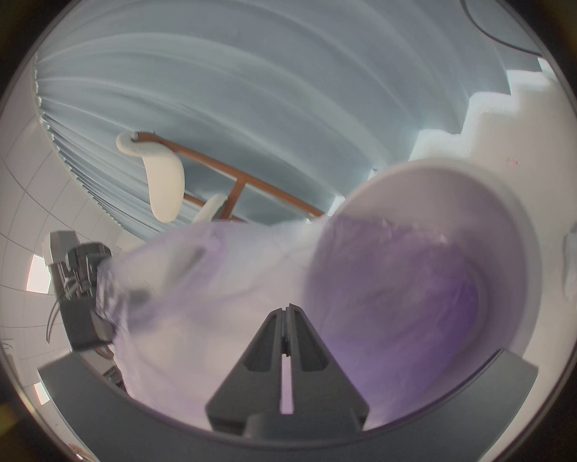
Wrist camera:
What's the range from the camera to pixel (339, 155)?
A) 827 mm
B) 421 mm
B
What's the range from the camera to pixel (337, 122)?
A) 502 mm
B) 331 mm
B
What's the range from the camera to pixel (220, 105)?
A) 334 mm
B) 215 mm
A
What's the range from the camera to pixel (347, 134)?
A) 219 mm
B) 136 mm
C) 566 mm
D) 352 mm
D
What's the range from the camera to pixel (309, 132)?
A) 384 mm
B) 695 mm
A
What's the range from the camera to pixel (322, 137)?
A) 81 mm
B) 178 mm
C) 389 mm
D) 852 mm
C
